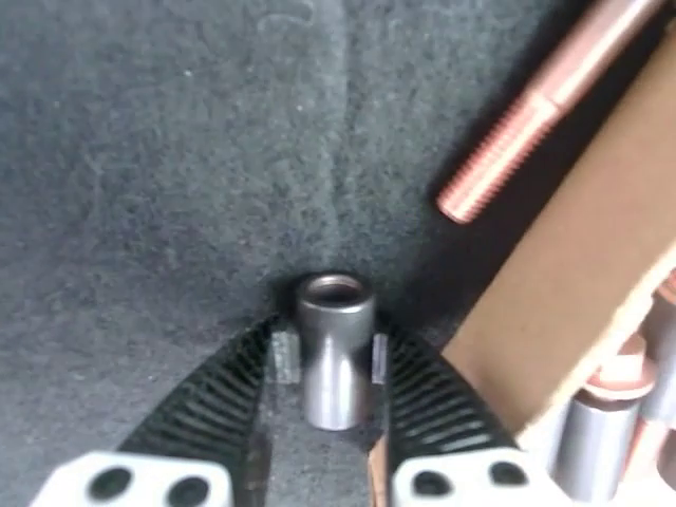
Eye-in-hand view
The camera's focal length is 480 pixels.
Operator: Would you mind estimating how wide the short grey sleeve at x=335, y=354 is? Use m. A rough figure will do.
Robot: 0.02m
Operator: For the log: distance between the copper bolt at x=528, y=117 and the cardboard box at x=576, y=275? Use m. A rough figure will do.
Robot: 0.04m
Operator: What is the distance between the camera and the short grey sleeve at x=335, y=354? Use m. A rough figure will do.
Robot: 0.12m
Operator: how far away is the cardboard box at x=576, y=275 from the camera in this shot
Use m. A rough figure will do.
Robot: 0.12m
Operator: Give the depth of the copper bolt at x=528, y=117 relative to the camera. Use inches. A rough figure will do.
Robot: 5in
